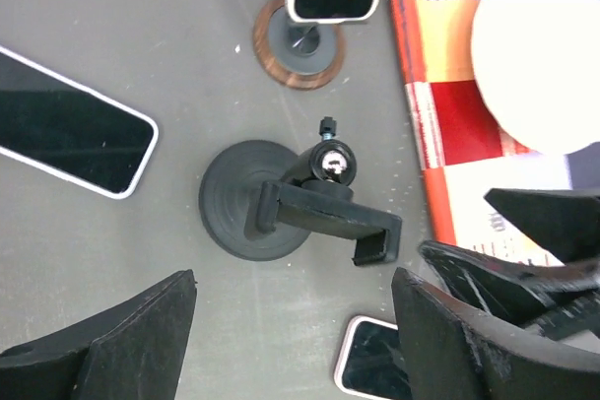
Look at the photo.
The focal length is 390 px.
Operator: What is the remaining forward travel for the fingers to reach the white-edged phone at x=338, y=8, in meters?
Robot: Approximately 0.251 meters.
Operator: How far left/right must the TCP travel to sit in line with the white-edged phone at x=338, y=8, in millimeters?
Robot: Probably 35 millimeters to the right.
